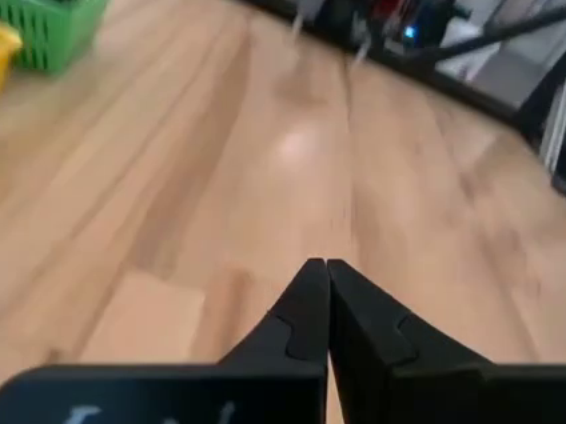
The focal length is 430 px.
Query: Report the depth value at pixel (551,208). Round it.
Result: Estimated at 51 cm.
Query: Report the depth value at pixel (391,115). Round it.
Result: 53 cm.
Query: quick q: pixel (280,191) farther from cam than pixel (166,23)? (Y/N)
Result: N
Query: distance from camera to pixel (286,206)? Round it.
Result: Depth: 31 cm.
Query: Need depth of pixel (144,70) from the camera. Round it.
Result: Roughly 37 cm.
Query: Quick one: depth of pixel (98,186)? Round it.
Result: It's 25 cm away.
